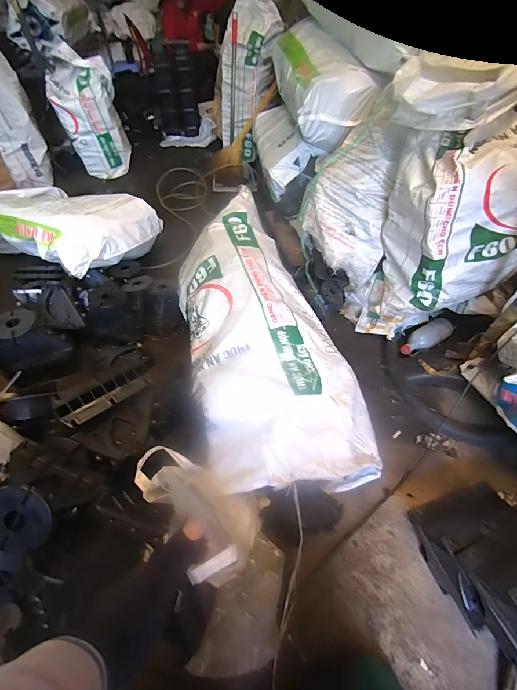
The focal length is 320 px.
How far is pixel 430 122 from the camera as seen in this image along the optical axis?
33.70 inches

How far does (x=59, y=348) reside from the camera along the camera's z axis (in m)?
1.05

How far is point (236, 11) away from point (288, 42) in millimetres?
499

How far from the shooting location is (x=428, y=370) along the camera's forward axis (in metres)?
1.06

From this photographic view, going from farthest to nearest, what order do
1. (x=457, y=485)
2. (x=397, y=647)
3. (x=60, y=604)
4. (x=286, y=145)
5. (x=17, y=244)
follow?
1. (x=286, y=145)
2. (x=17, y=244)
3. (x=457, y=485)
4. (x=397, y=647)
5. (x=60, y=604)

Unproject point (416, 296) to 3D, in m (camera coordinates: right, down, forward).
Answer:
(0.503, -0.154, 1.033)

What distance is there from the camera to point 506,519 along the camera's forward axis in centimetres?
79.8

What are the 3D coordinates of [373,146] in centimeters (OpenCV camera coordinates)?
(39.2, -67.4, 110.4)

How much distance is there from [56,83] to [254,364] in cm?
227.7

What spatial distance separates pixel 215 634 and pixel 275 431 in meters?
0.38

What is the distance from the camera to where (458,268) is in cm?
94.5

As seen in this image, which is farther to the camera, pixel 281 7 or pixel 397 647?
pixel 281 7

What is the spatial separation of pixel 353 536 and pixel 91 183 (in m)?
2.46

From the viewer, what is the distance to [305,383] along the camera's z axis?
30.73 inches

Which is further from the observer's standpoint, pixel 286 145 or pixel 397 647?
pixel 286 145

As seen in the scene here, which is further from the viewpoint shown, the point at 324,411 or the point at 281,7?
the point at 281,7

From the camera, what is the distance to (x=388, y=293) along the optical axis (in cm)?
113.3

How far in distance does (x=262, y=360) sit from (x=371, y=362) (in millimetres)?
588

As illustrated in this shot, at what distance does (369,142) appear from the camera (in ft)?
3.64

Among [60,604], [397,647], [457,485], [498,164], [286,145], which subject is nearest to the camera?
[60,604]

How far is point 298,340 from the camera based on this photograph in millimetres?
845

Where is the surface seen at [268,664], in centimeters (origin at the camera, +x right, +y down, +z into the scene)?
(1.8, 57.5, 58.3)

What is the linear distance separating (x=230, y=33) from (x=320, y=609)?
2693 mm
